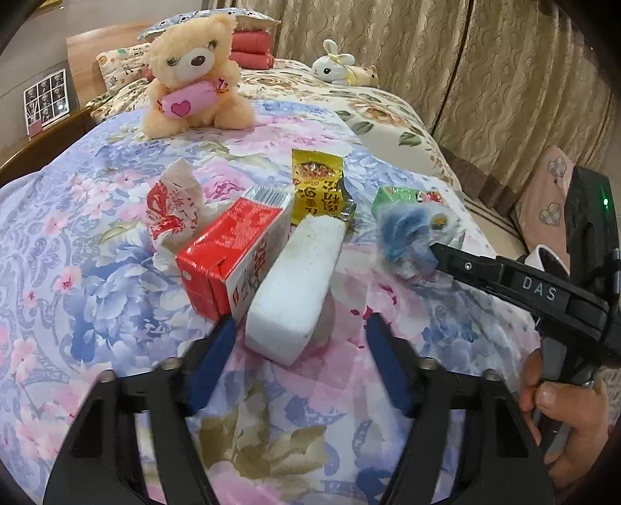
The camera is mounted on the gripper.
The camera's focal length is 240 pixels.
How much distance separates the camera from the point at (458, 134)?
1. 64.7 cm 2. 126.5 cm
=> 2. 126.5 cm
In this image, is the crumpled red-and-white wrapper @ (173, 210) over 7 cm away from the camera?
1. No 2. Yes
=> 2. Yes
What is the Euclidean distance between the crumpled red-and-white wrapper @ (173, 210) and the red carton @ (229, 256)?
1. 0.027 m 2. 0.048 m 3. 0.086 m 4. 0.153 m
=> 2. 0.048 m
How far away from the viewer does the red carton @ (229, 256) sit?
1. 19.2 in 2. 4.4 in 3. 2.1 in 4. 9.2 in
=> 2. 4.4 in
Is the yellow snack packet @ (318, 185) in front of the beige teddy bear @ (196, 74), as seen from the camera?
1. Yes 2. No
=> 1. Yes
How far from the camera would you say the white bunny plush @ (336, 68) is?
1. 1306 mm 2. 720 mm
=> 2. 720 mm
